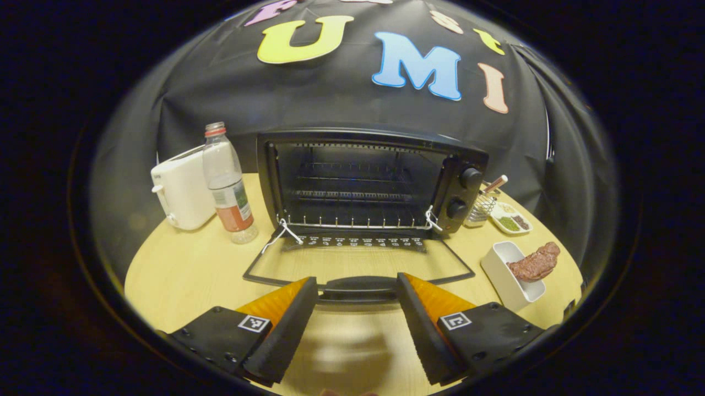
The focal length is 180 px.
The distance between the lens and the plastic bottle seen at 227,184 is 20.5 cm.
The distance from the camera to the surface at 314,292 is 13.1 cm.
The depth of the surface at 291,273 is 22.6 cm.
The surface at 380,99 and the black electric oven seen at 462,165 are 40.9 cm apart.
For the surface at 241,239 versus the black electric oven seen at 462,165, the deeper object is the surface at 241,239.
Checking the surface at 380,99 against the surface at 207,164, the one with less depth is the surface at 207,164.
